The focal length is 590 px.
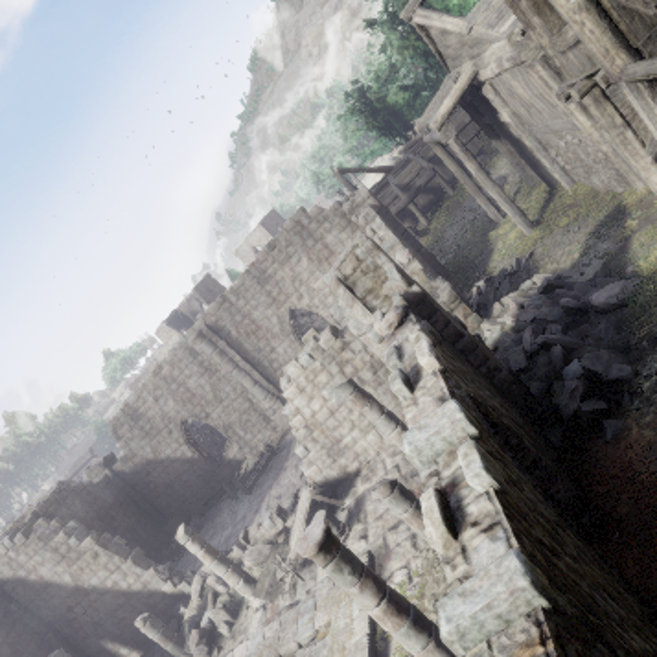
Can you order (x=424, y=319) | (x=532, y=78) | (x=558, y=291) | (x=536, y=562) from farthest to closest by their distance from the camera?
(x=532, y=78) → (x=558, y=291) → (x=424, y=319) → (x=536, y=562)

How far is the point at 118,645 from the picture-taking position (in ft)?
72.4

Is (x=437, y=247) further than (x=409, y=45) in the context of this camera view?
Yes

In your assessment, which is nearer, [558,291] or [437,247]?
[558,291]

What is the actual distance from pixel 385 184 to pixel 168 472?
85.7ft

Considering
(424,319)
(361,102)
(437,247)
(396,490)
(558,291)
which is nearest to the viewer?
(424,319)

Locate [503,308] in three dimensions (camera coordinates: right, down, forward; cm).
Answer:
(502, -58, 1768)

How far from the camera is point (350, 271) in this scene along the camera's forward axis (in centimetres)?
1252

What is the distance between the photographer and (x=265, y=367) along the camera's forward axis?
28.8 m

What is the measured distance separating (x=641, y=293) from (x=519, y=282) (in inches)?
268

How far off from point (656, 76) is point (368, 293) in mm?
6005

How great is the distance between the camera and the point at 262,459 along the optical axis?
27.7 m

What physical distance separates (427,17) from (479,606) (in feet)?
63.8

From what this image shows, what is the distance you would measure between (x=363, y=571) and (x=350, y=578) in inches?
9.4

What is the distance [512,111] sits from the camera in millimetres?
20861

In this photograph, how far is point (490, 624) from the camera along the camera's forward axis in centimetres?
424

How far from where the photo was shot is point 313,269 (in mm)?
27226

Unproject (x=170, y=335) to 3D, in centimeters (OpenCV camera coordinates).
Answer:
(-1593, 74, 5756)

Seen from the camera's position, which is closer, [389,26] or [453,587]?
[453,587]

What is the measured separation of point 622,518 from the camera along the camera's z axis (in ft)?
31.5

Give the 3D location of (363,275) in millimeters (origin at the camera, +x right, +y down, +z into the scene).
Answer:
(688, -1118, 12545)

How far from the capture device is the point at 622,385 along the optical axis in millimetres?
11934

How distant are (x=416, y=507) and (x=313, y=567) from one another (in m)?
5.94
